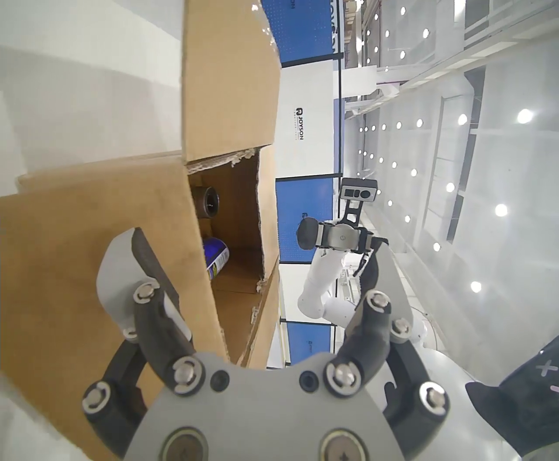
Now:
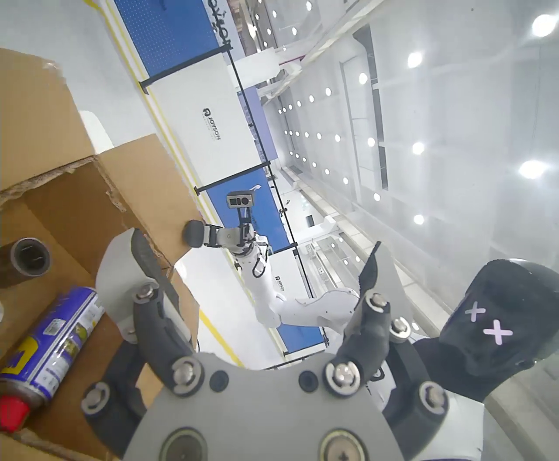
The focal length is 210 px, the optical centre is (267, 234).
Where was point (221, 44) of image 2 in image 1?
[335, 51]
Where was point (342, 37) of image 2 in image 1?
[452, 72]
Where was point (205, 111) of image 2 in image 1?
[298, 110]
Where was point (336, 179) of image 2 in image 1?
[398, 214]
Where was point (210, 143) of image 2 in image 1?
[293, 141]
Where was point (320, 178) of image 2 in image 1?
[380, 208]
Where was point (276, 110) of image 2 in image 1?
[357, 128]
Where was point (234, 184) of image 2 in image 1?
[298, 185]
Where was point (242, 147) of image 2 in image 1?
[321, 152]
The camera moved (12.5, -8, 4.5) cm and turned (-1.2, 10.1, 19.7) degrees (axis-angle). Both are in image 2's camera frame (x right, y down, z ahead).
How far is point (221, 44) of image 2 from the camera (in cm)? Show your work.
Same point in image 1: (335, 51)
Lens distortion: too large to triangulate
Estimated depth ≈ 223.5 cm
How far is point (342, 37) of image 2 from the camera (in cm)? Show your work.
Same point in image 1: (452, 72)
Lens distortion: too large to triangulate
Estimated depth ≈ 441.1 cm
